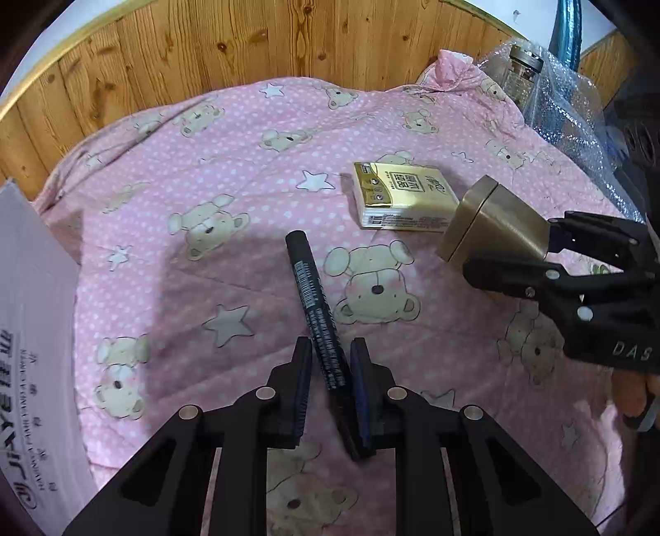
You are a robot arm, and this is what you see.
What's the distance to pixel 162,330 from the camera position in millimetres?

I'd estimate 130 millimeters.

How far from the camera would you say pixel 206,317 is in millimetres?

It's about 136 millimeters away.

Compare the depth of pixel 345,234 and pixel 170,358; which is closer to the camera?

Pixel 170,358 sits closer.

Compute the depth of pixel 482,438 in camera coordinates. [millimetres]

The camera is 53 millimeters from pixel 482,438.

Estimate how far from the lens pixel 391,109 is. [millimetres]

Pixel 391,109 sits about 279 millimeters away.

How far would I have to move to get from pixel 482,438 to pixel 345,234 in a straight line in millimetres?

I'd say 144 millimeters.

